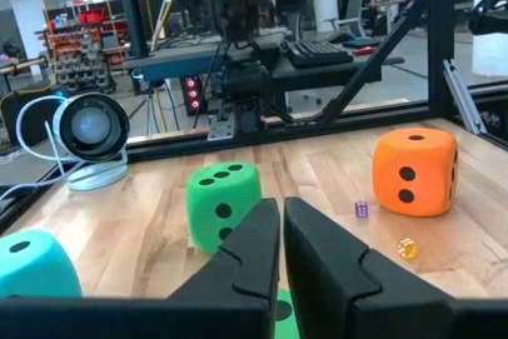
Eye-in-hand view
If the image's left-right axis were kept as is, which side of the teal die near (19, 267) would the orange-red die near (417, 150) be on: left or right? right
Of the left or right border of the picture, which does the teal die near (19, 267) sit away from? right
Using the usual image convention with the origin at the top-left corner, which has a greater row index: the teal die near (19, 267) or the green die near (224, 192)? the teal die
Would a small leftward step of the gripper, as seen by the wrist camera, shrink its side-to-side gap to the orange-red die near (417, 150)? no
